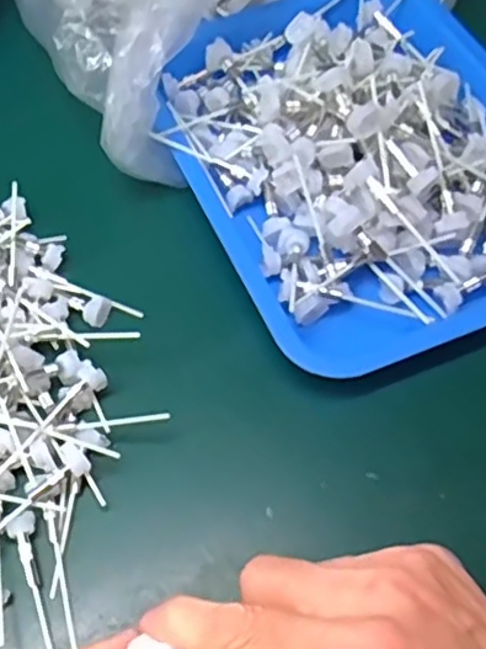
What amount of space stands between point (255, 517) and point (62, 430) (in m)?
0.112

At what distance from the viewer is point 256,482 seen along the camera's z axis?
0.389 m

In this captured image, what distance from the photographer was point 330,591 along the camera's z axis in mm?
241

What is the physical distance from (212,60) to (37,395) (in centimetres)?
26.5

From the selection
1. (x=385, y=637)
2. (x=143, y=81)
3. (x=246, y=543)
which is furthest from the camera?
(x=143, y=81)

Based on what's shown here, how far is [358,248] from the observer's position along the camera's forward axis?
439 mm

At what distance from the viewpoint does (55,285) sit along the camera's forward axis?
0.429 meters

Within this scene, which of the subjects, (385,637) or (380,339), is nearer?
(385,637)

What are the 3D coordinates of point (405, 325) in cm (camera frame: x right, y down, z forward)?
(8.8, 0.2, 42.0)

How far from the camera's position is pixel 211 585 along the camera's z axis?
355 millimetres

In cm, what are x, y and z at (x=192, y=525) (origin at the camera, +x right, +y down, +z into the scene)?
(-2.7, 10.4, 36.9)

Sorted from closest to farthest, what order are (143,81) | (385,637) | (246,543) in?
(385,637) < (246,543) < (143,81)

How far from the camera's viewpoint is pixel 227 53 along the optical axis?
0.502 meters

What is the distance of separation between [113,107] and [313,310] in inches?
6.69

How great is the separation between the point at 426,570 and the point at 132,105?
30.2 cm

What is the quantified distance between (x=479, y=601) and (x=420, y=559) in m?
0.024

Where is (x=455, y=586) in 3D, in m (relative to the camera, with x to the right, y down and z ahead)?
(0.069, 0.088, 0.251)

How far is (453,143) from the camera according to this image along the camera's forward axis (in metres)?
0.482

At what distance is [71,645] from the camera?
0.335 meters

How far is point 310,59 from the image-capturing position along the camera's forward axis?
0.475 metres
